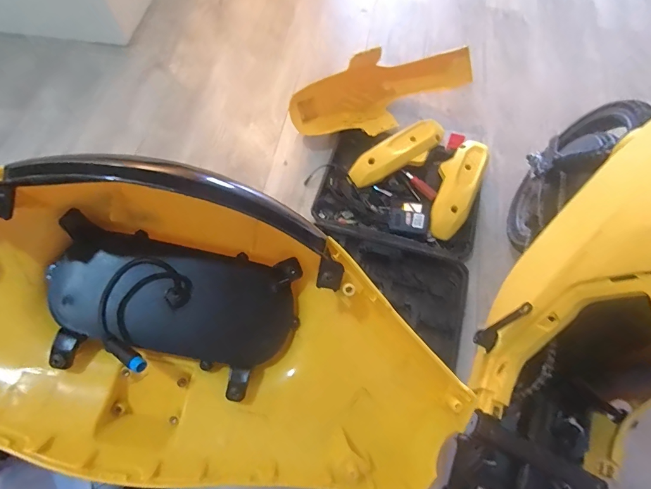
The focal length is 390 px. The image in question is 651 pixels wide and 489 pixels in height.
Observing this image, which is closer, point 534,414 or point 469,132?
point 534,414

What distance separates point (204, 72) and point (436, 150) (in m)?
0.782

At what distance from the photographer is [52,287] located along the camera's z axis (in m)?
0.251

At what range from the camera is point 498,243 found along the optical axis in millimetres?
1013

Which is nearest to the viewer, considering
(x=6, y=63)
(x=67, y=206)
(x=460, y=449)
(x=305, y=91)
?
(x=67, y=206)

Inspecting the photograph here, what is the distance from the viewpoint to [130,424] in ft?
0.798

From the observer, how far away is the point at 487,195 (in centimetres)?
108.9

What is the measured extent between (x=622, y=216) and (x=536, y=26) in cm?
115.8

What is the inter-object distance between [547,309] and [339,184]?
2.045ft

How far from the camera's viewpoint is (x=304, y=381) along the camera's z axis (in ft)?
0.870

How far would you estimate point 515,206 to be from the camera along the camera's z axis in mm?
1008

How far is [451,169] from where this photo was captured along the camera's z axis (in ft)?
3.301

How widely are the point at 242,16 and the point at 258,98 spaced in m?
0.383

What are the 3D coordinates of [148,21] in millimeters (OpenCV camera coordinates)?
(-609, -768, 1325)

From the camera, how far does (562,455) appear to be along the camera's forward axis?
1.988ft

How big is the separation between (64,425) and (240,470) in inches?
4.13

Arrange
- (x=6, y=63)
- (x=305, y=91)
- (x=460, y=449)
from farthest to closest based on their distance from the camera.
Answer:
(x=6, y=63) > (x=305, y=91) > (x=460, y=449)

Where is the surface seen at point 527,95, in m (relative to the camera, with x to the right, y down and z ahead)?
(0.654, -0.480, 1.244)

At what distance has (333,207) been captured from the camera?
102.1 centimetres

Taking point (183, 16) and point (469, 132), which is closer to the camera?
point (469, 132)

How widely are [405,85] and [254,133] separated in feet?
1.531

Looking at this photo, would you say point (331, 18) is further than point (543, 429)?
Yes

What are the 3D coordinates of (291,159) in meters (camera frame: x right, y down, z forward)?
(-0.097, -0.243, 1.099)
